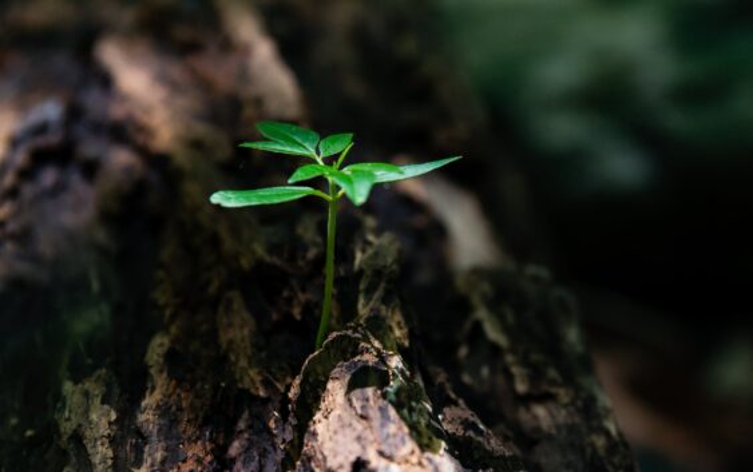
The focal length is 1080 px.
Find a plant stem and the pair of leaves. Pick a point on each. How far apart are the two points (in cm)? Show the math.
Plant stem: at (328, 265), depth ≈ 36.2 cm
Pair of leaves: at (344, 178), depth ≈ 32.1 cm
Offset in the image plane ≈ 2.8 cm
Depth offset = 36.2 − 32.1 = 4.1 cm
Straight-line distance = √(offset in the image plane² + depth offset²) = √(2.8² + 4.1²) = 5.0 cm
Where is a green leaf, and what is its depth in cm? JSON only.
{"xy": [261, 195], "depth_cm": 33.6}
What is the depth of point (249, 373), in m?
0.402
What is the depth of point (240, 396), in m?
0.396
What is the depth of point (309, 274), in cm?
43.6
